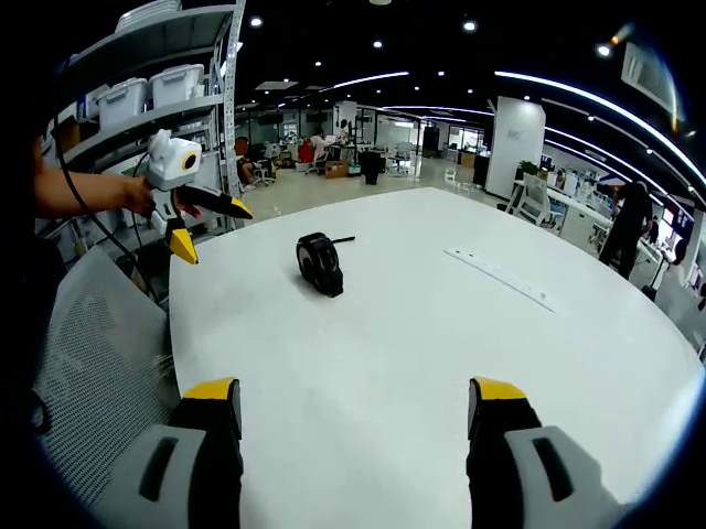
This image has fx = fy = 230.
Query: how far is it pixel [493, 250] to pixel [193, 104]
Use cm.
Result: Estimated: 123.3 cm.
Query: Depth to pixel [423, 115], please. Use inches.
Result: I'd say 200.3 in.
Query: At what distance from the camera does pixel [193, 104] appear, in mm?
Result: The depth is 598 mm.
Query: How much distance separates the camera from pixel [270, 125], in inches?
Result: Around 193.3 in.
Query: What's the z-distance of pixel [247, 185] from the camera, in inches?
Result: I'd estimate 154.6 in.
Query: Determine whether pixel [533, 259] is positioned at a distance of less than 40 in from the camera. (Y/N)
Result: Y.
